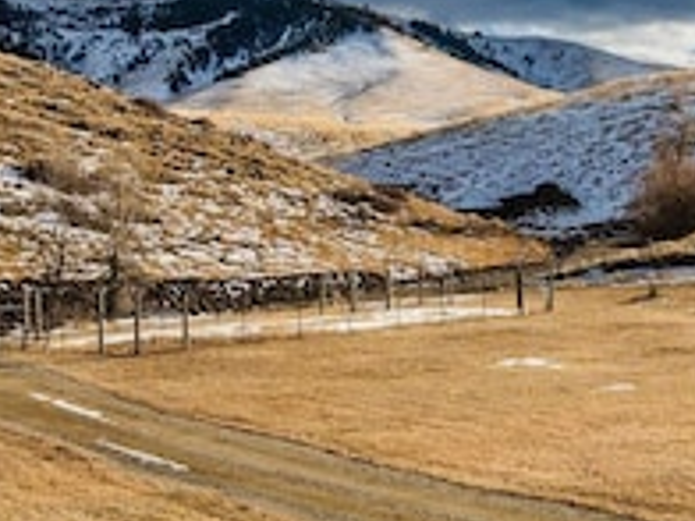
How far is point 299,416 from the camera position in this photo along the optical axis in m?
37.8

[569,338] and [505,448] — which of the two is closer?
[505,448]

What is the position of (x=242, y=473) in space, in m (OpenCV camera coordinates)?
(-2.38, 5.11, 30.32)

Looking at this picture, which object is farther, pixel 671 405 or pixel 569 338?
pixel 569 338

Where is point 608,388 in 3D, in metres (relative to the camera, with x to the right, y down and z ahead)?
(8.56, 4.20, 39.89)

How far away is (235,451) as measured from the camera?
33.2 metres

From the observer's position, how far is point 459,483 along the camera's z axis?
27228 mm

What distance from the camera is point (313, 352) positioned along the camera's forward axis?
54446 mm

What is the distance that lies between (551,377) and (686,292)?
3275 cm

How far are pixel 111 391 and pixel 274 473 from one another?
1729 centimetres

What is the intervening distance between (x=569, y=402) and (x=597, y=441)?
6.54 meters

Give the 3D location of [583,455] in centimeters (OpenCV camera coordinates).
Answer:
(567, 472, 2925)

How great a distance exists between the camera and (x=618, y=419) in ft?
111

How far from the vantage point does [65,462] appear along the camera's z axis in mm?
32593

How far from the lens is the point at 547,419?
34.5 meters

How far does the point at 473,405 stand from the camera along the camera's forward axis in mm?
37918

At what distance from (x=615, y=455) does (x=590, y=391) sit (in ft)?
34.4

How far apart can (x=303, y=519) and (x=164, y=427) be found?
43.6 feet

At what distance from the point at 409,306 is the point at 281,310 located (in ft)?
29.3

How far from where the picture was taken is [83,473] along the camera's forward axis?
1227 inches
